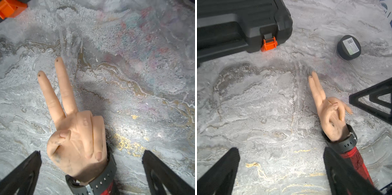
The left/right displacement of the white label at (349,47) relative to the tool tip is 9.0in to the right.
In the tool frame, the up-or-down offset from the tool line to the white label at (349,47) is 1.9in up.
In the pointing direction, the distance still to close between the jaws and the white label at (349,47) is 13.0in.
